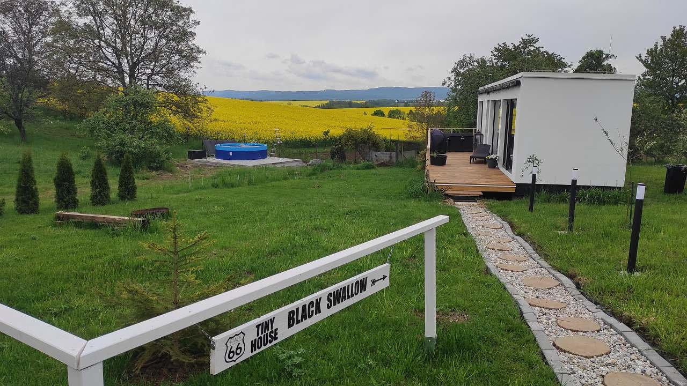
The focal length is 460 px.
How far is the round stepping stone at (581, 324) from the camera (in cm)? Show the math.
Opposite edges: (556, 322), (601, 326)
Physical size ≈ 38.1 cm
Size in pixels = √((601 − 556)² + (326 − 322)²) = 45 px
Depth = focal length × physical size ÷ size in pixels = 460 × 38.1 ÷ 45 = 389.5 cm
